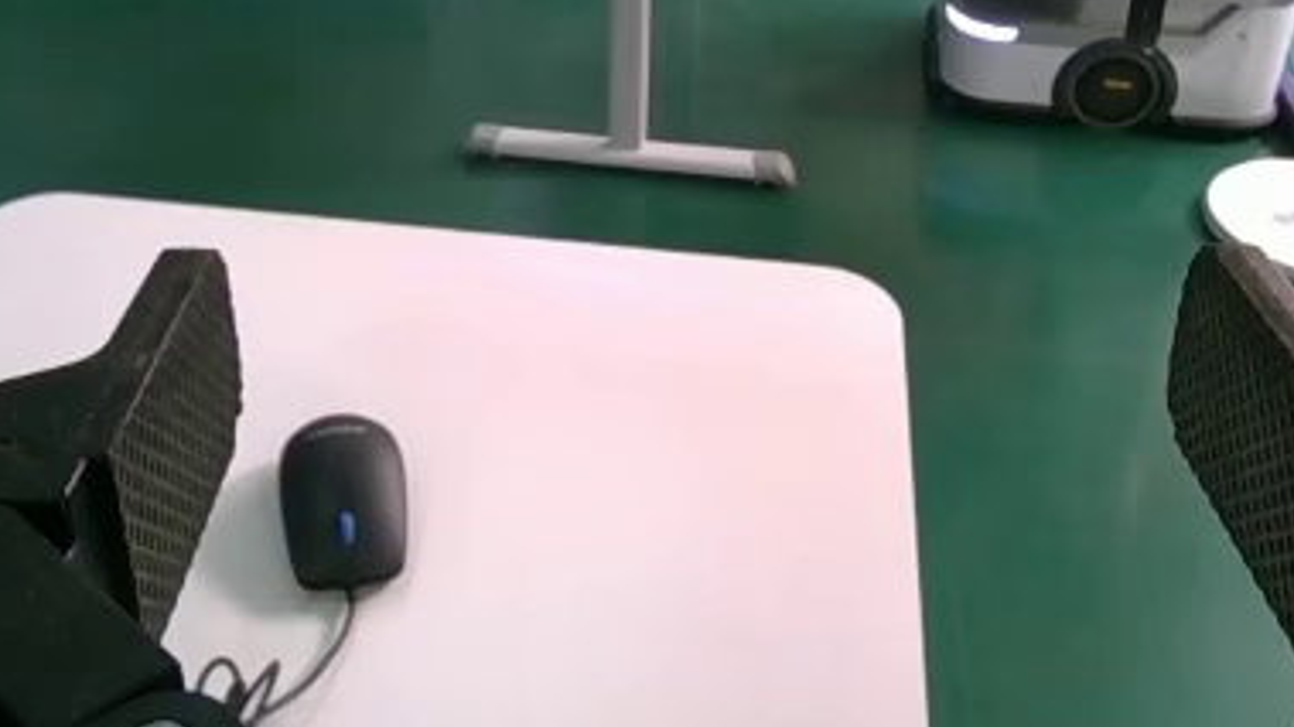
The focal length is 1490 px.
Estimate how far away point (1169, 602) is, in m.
1.71
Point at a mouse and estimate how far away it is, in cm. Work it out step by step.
Pixel: (343, 503)
Opposite edges: (336, 418), (352, 588)
Span in pixels = √((352 - 336)² + (588 - 418)²) = 171 px
True span ≈ 7.6 cm
Depth = focal length × true span / span in pixels = 1490 × 7.6 / 171 = 66.2 cm
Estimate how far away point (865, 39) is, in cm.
281.2
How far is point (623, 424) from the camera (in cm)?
75.9
